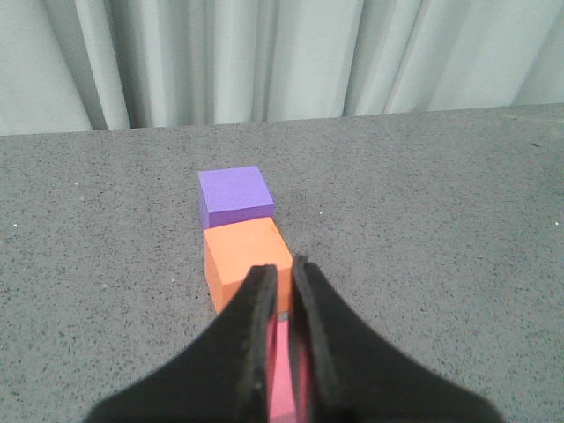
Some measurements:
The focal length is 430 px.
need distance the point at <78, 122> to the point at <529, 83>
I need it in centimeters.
Just about 68.4 centimeters.

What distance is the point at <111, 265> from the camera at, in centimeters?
Depth: 39.7 centimeters.

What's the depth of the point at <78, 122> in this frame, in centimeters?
The point at <78, 122> sits about 55.3 centimeters away.

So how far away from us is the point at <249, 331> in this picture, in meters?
The depth is 0.080 meters.

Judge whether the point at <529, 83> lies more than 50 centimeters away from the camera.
yep

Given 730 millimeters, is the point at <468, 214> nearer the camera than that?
yep

